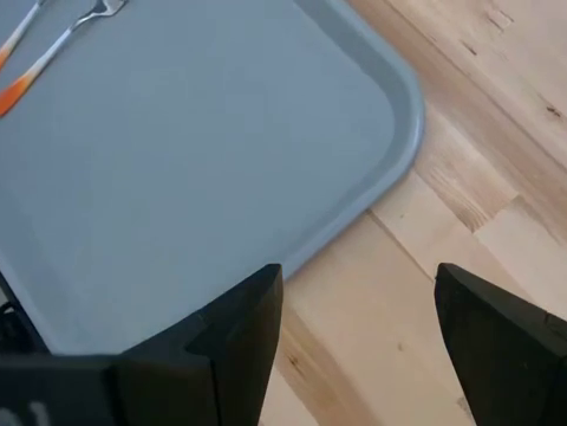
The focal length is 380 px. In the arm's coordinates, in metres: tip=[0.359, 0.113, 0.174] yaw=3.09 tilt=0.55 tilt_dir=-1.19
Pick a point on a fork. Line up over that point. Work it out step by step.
Fork: at (14, 95)
Going straight down, the gripper lands at: (398, 271)
Offset right in the picture ≈ -0.345 m
Offset up in the picture ≈ 0.161 m
Picture right, in the arm's axes = (cos(yaw), sin(yaw)) = (cos(3.09), sin(3.09)) = (-0.999, 0.052)
Picture up, in the arm's axes = (-sin(yaw), cos(yaw)) = (-0.052, -0.999)
Move = offset right · picture right + offset up · picture up = -0.345 · (-0.999, 0.052) + 0.161 · (-0.052, -0.999) = (0.336, -0.179) m
Goal = tip + move = (0.359, 0.113) + (0.336, -0.179) = (0.695, -0.066) m
Length of the move = √(0.336² + (-0.179)²) = 0.381 m
Lined up before the move (within 0.02 m)? 0.381 ≥ 0.02, so no
